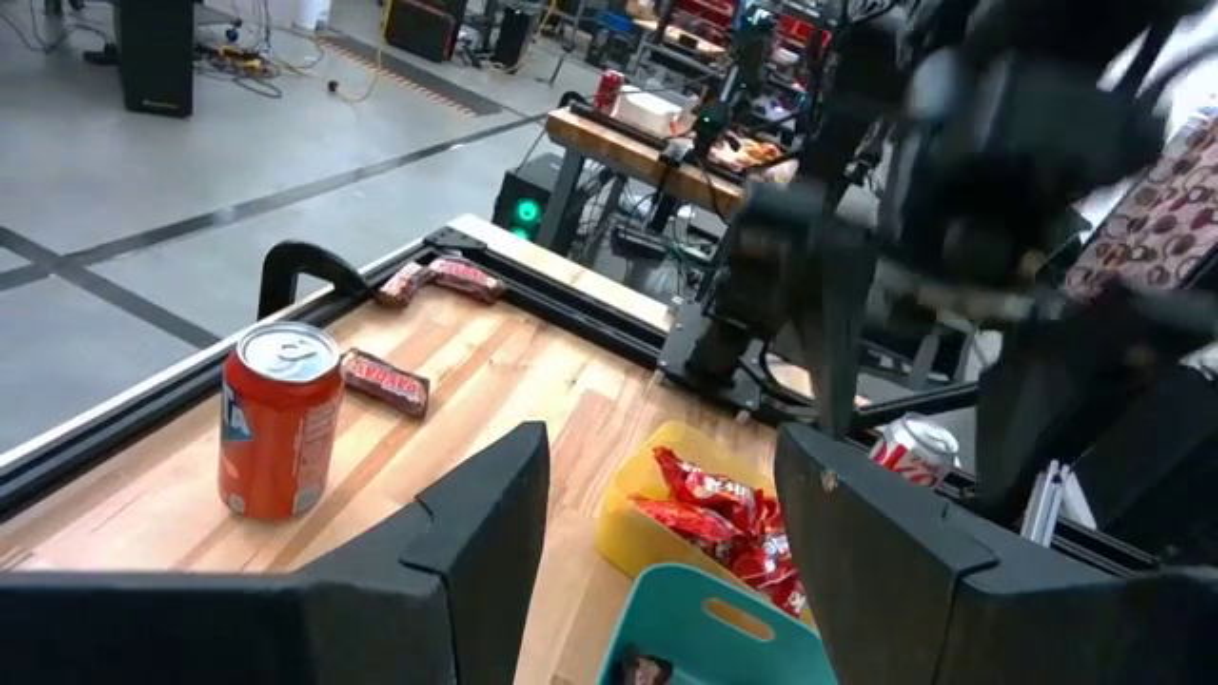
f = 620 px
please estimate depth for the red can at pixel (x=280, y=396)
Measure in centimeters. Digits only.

34.6

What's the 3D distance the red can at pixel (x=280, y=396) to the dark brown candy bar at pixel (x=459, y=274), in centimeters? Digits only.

38.1

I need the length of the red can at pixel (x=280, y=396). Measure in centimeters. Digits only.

12.7

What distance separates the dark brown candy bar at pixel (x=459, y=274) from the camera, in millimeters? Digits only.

710

